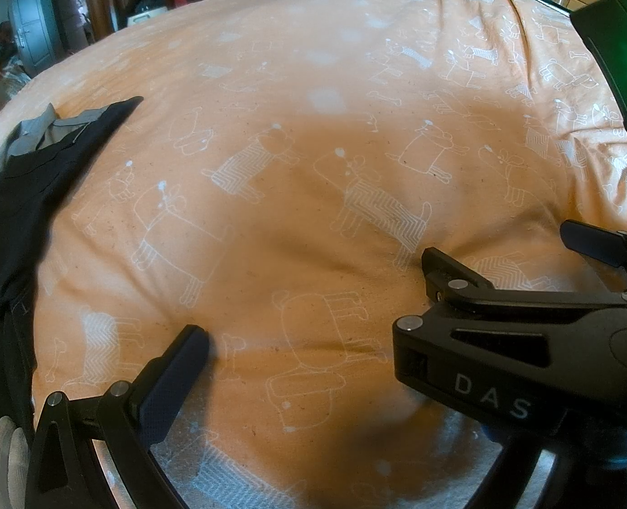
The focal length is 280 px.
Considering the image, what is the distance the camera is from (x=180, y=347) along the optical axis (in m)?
0.082

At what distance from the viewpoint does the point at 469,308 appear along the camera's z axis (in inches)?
2.92

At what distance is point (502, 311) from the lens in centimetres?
6.7

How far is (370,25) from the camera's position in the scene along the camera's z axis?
7.28 inches

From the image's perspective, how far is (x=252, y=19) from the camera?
0.656ft

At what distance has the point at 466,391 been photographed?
0.058m

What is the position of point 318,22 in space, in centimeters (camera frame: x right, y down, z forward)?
(0.1, -21.2, 18.9)

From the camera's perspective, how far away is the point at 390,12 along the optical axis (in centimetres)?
19.4

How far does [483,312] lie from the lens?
0.233 ft

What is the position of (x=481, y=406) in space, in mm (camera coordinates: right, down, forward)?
(42, 39, 54)

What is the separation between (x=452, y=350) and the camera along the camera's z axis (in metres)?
0.061
